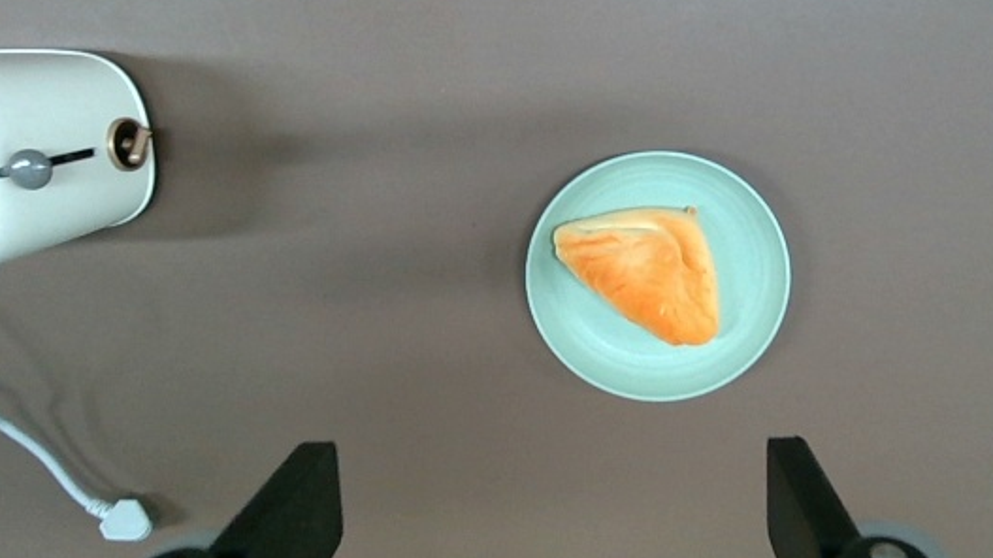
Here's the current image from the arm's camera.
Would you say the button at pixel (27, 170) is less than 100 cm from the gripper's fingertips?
Yes.
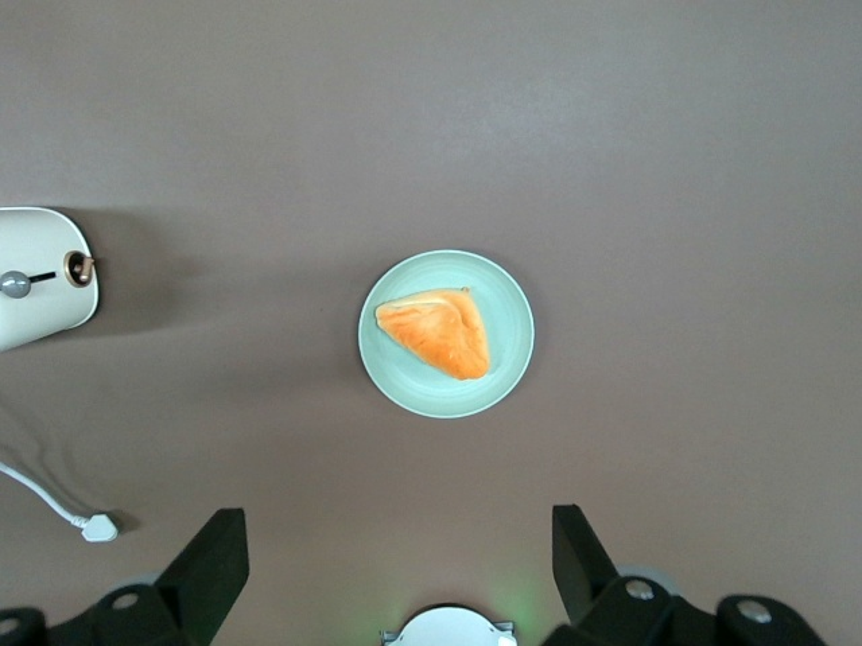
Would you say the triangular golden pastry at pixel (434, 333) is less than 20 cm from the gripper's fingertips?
No.
